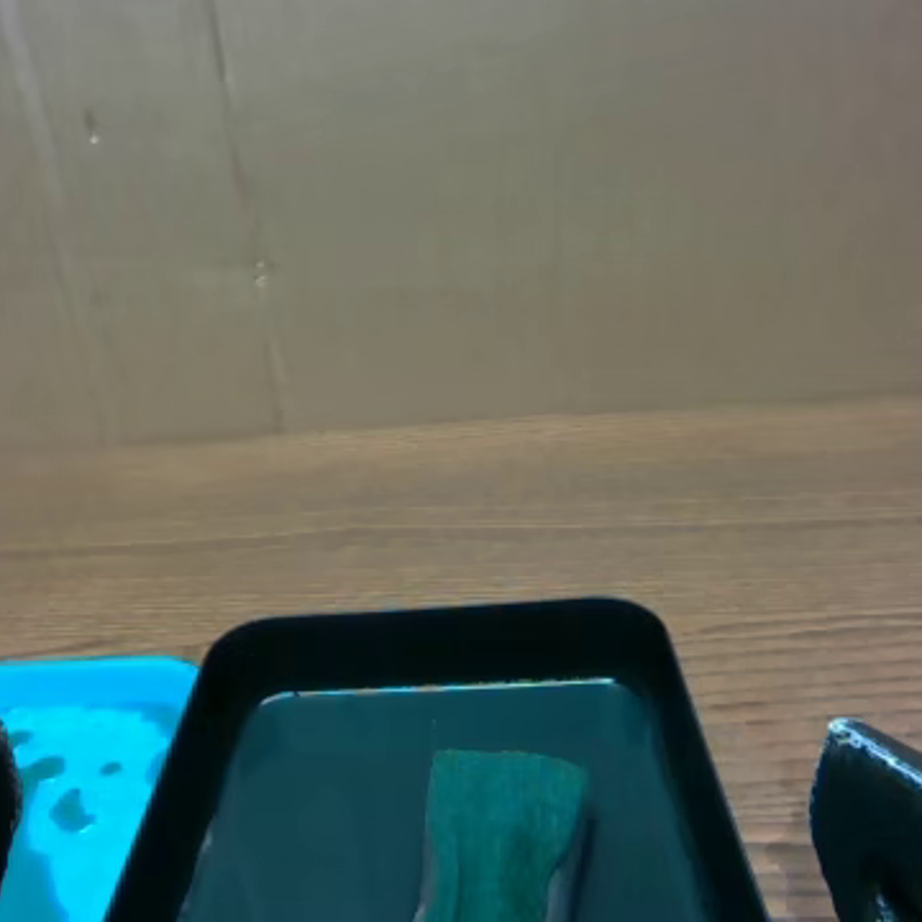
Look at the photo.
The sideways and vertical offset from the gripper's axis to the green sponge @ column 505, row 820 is 3.2 centimeters right and 15.8 centimeters down.
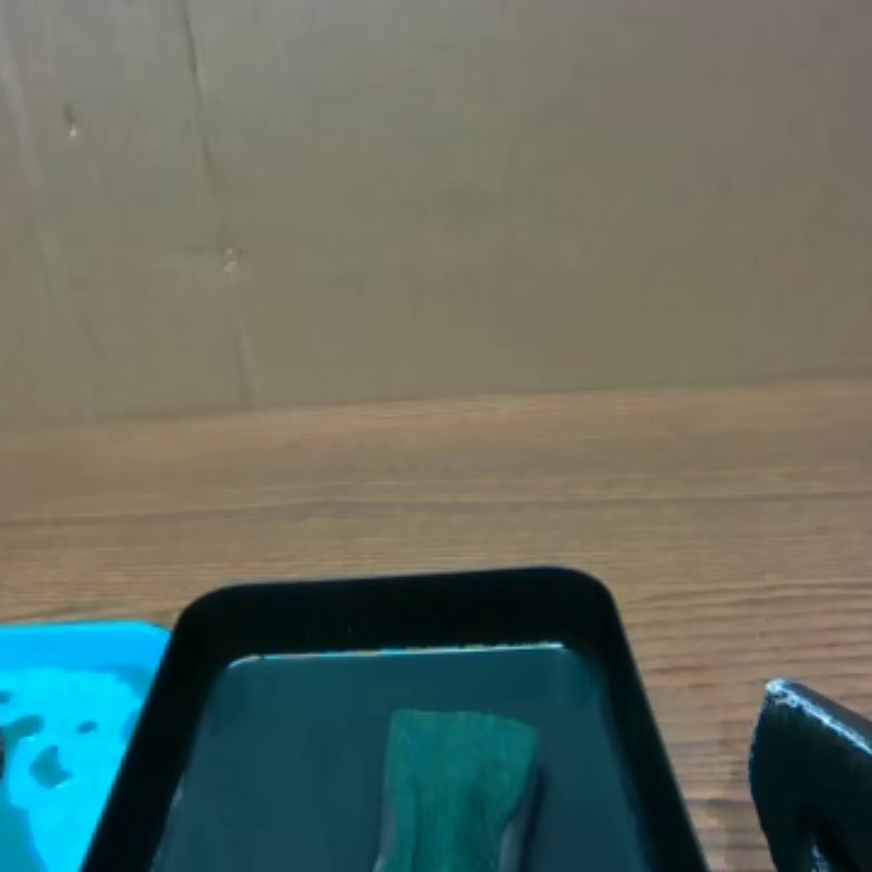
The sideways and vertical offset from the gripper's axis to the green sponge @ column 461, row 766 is 3.2 centimeters right and 15.8 centimeters down.
